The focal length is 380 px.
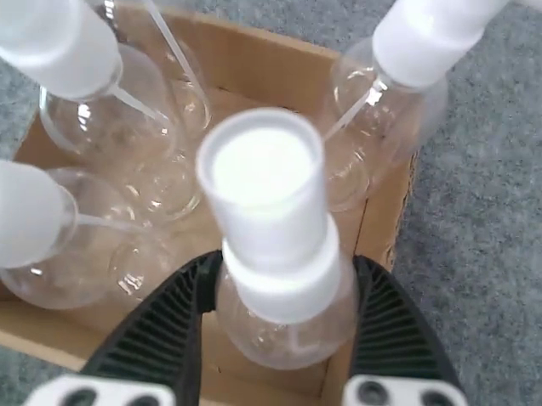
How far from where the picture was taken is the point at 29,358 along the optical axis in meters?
0.212

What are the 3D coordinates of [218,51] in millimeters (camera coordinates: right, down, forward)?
(-33, -94, 239)

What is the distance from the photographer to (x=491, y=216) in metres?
0.252

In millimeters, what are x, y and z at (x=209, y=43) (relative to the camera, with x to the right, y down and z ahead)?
(-37, -97, 235)

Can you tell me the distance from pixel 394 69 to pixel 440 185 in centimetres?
14.4

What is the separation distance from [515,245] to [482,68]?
141 millimetres

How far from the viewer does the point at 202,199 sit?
24.3 centimetres

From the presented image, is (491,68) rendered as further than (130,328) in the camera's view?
Yes

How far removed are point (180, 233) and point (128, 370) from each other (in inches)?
6.11

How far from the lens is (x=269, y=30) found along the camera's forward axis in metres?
0.306

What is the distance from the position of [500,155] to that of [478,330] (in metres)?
0.123

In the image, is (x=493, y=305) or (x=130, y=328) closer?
(x=130, y=328)

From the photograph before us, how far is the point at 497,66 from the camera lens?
29.8 centimetres

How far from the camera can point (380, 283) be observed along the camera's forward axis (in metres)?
0.116

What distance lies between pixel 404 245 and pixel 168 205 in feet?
0.489

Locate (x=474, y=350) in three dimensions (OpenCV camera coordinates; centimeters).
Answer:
(12.0, 8.7, 22.4)

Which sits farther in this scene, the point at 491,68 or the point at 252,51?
the point at 491,68

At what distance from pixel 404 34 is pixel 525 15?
282mm

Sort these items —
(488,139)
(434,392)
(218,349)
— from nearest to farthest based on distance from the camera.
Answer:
(434,392), (218,349), (488,139)

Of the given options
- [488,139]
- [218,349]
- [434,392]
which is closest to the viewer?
[434,392]

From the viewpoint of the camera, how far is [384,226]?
0.707ft

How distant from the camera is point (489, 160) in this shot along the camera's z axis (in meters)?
0.267

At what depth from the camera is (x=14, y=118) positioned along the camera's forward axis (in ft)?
0.875
